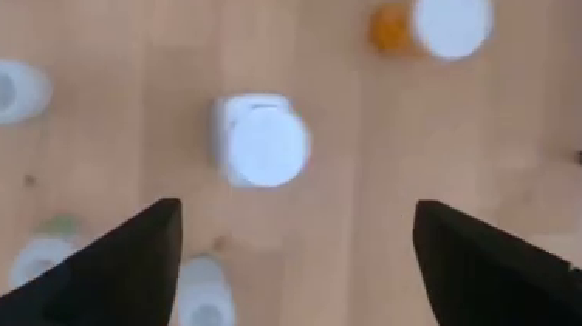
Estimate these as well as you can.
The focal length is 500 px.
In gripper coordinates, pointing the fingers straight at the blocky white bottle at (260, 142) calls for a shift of 6 millimeters left and 31 millimeters down.
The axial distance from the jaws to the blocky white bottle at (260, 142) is 126 millimeters.
